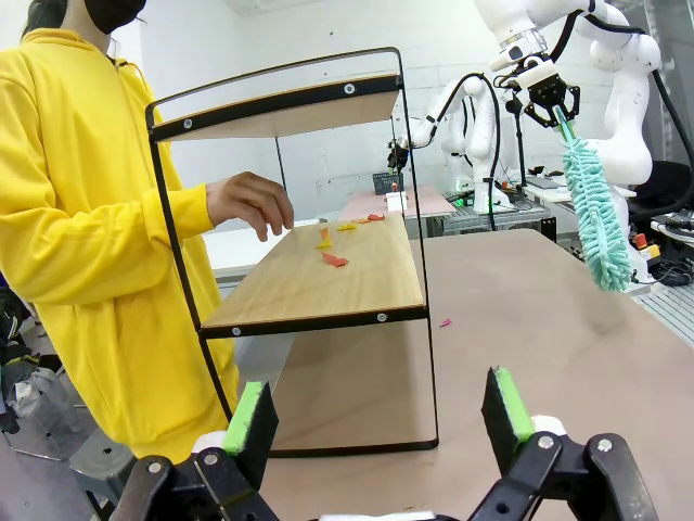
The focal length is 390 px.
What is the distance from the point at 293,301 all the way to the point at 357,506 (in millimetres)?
199

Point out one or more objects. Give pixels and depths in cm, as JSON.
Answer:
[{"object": "shelf", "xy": [316, 282], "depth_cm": 40.5}]

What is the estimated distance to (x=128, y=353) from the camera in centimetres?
42.7

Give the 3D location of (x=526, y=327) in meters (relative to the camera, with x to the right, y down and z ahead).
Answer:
(0.259, 0.071, 0.552)

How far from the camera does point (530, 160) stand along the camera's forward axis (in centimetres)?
326.4

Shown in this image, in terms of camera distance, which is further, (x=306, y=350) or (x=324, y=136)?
(x=324, y=136)

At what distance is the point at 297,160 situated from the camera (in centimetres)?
345.1

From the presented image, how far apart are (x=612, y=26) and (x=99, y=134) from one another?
0.960 metres

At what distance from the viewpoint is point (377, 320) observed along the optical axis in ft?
1.051

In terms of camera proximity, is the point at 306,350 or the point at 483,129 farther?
the point at 483,129

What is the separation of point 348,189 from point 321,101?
3340 millimetres

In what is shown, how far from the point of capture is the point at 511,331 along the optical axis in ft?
1.809

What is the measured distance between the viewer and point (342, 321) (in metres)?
0.323

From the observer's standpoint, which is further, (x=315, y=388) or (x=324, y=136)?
(x=324, y=136)

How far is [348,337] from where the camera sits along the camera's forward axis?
0.628 meters

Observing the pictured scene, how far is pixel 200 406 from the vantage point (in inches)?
19.60

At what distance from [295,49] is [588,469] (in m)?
3.731

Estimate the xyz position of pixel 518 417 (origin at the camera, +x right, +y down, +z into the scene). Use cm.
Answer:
(4.9, 4.1, 10.6)
